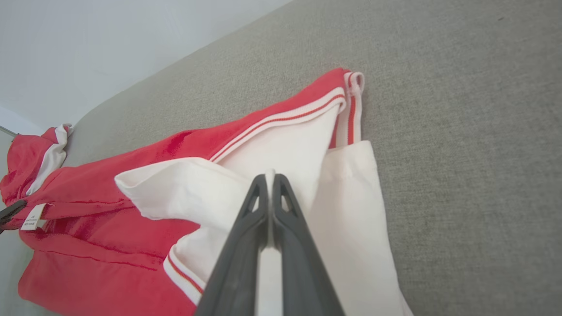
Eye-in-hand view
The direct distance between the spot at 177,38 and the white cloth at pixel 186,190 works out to 54.6 centimeters.
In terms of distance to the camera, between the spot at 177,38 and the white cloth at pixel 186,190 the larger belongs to the spot at 177,38.
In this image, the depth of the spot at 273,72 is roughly 22.1 centimeters.
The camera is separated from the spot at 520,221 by 9.5 centimeters.
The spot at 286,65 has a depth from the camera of 21.7 centimeters.
